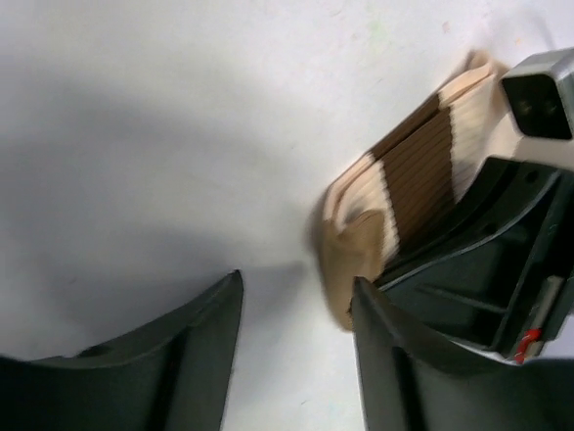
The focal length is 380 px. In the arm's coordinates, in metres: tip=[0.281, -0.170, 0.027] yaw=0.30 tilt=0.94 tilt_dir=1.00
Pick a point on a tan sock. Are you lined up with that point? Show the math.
Tan sock: pixel (392, 188)
Spot straight below the gripper: (264, 268)
Error right in the picture ≈ 0.084 m
Error up in the picture ≈ 0.023 m
Picture right, in the arm's axes = (cos(yaw), sin(yaw)) = (cos(0.30), sin(0.30)) = (0.955, 0.296)
Picture up, in the arm's axes = (-sin(yaw), cos(yaw)) = (-0.296, 0.955)
Move = error right · picture right + error up · picture up = 0.084 · (0.955, 0.296) + 0.023 · (-0.296, 0.955) = (0.073, 0.047) m
Target = tip + move = (0.281, -0.170) + (0.073, 0.047) = (0.354, -0.123) m
Length of the move = √(0.073² + 0.047²) = 0.087 m
Lined up (within 0.02 m)? 0.087 ≥ 0.02, so no
